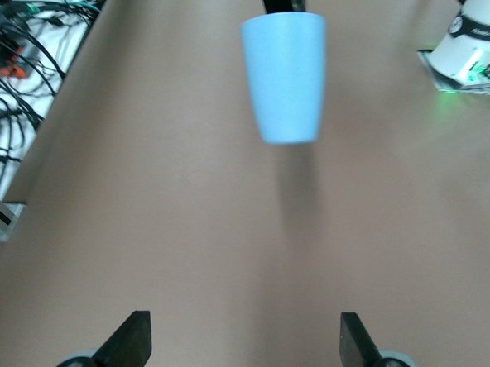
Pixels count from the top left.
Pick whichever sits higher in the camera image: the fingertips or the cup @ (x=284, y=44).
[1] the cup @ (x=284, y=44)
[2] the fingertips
1
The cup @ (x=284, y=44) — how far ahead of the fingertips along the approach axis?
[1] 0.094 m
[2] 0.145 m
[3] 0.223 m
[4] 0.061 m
2
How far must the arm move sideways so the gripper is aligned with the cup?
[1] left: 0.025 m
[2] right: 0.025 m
2
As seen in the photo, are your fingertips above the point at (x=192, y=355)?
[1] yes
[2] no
1
